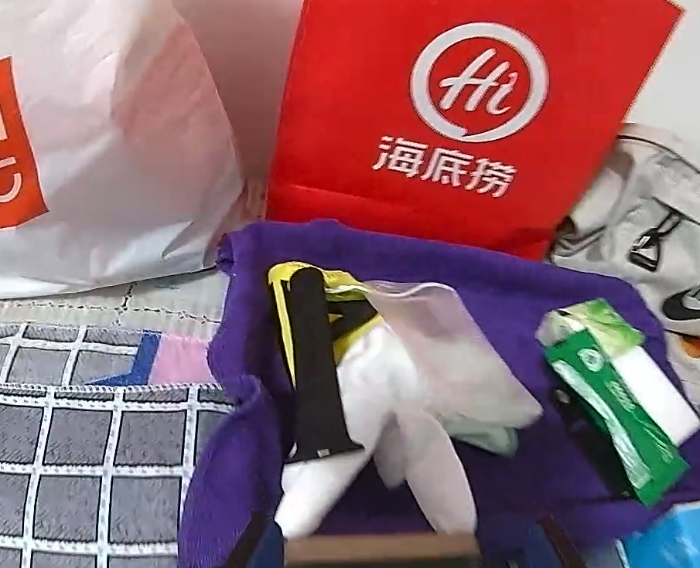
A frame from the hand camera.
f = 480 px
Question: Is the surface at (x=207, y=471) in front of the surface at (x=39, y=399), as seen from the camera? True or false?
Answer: True.

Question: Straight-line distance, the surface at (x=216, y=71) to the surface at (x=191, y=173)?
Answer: ~13.6 cm.

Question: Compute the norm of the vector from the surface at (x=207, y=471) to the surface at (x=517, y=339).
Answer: ~23.9 cm.

